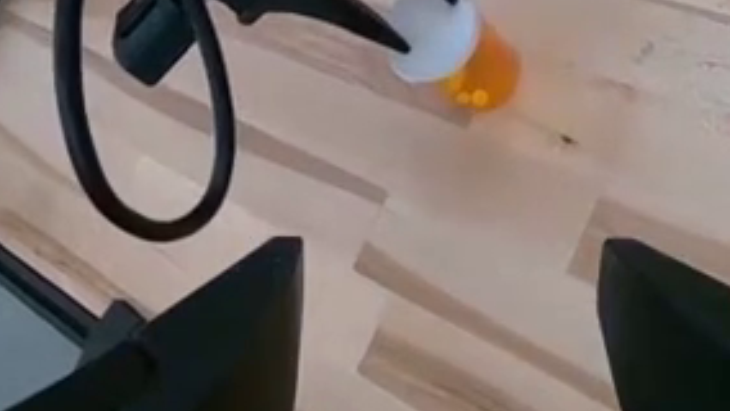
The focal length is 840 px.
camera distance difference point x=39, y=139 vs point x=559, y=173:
18 centimetres
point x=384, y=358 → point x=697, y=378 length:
34 centimetres
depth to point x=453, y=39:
35 centimetres
